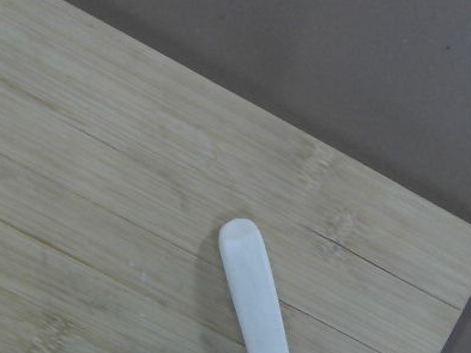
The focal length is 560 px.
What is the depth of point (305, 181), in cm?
22.4
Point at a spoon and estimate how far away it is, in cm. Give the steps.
Position in the image: (241, 244)
Edges: (241, 326), (280, 316)
Apparent size = √((280 − 241)² + (326 − 316)²) = 40 px
Actual size ≈ 1.6 cm
Depth = focal length × actual size ÷ apparent size = 560 × 1.6 ÷ 40 = 22.4 cm
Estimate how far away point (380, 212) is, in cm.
22.6
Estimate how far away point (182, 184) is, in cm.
22.0
